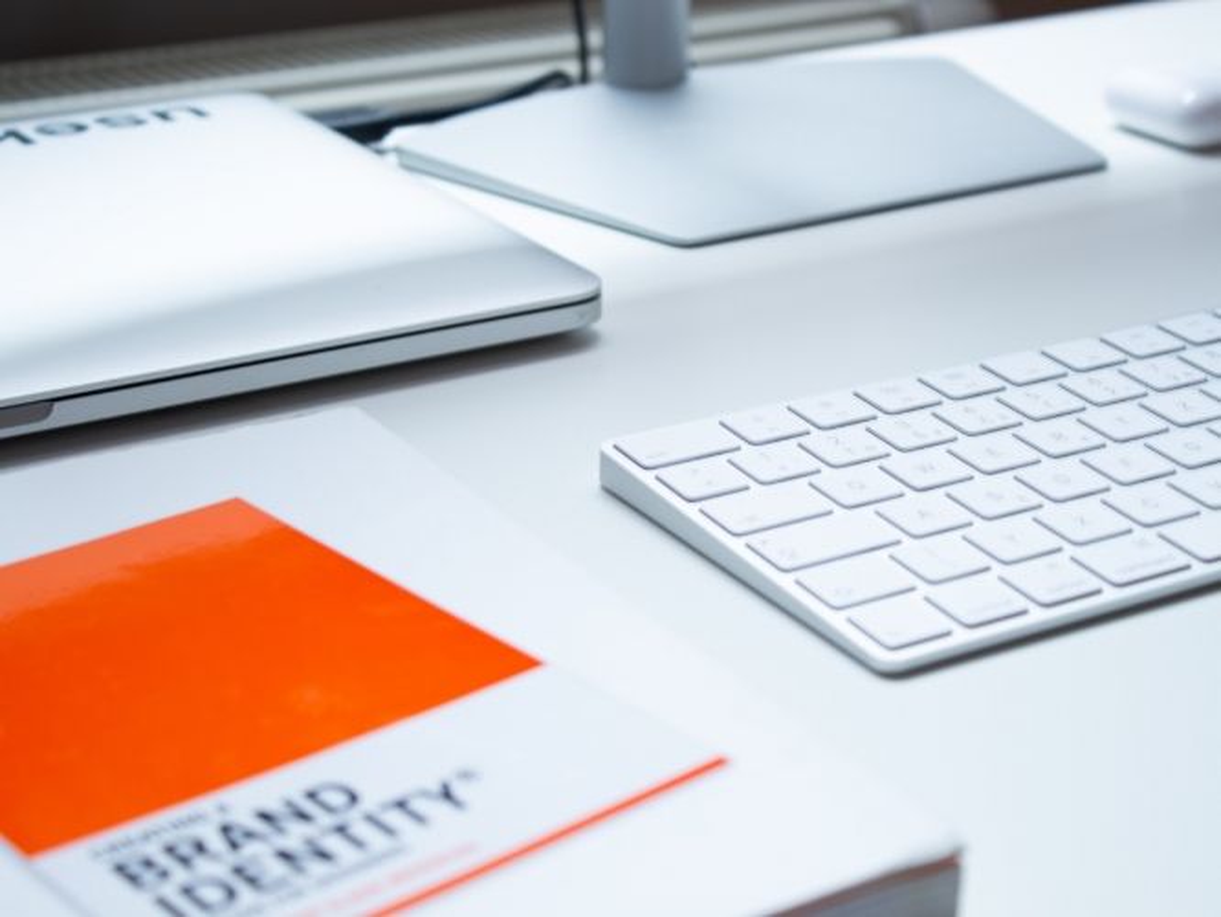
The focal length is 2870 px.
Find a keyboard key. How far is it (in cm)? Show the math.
Pixel: (822, 540)
Endpoints: (750, 549), (893, 530)
Size in pixels = √((893 - 750)² + (549 - 530)²) = 144 px
Actual size ≈ 2.8 cm
Distance from the camera = focal length · actual size / size in pixels = 2870 · 2.8 / 144 = 55.8 cm
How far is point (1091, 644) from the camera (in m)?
0.54
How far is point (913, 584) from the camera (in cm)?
54.4
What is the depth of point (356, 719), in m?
0.51
